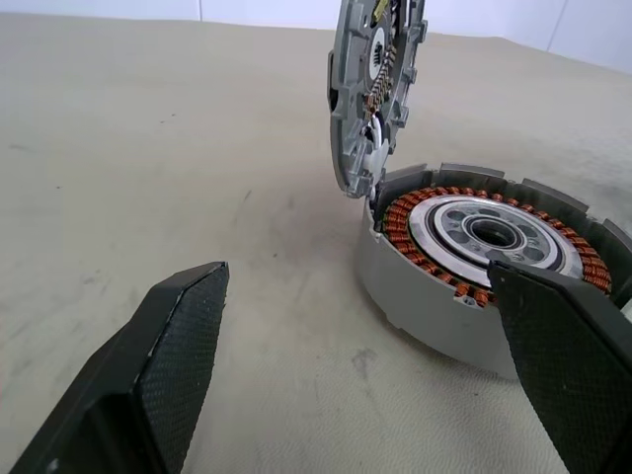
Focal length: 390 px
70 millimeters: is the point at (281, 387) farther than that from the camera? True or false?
True.
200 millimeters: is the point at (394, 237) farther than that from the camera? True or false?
False.
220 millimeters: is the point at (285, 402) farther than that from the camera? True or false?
False.
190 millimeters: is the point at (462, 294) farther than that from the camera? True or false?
False.
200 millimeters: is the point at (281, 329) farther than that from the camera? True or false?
False.
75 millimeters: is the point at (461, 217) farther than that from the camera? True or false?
True.
